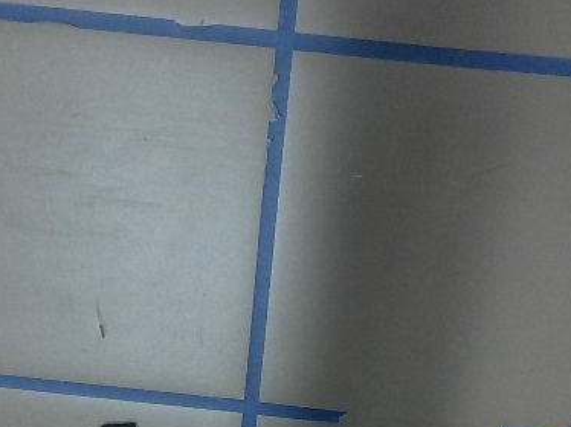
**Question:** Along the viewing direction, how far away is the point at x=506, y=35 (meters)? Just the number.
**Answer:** 0.405

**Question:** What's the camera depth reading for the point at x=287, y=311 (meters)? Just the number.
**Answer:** 0.452

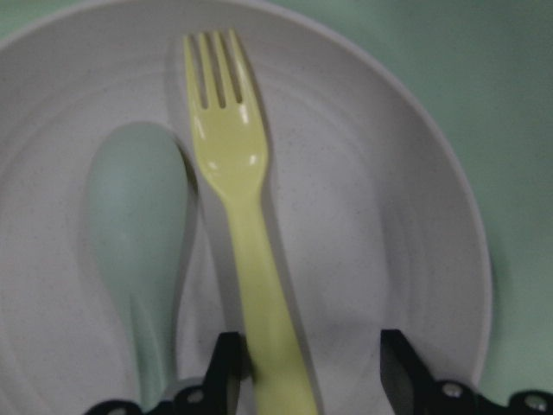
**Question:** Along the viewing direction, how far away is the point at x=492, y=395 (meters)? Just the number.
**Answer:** 0.156

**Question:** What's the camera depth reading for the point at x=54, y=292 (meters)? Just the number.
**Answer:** 0.156

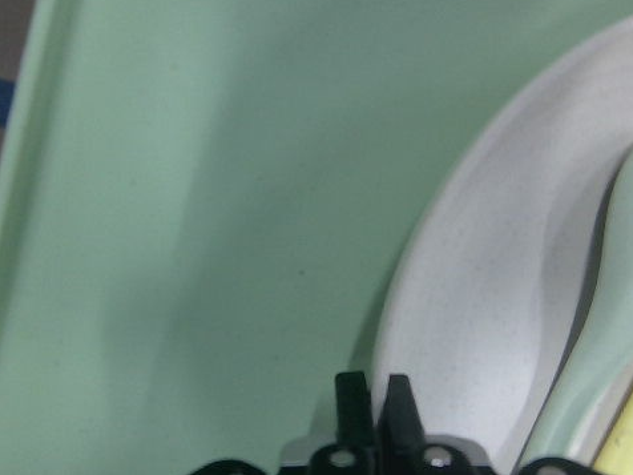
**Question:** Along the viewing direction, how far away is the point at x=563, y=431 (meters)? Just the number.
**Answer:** 0.188

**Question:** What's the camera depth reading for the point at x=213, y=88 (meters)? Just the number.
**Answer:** 0.152

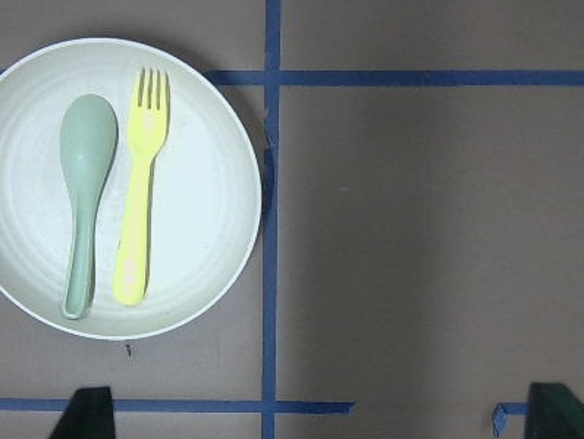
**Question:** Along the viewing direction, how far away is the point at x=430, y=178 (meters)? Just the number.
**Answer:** 0.464

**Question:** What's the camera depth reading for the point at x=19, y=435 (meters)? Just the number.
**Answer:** 0.504

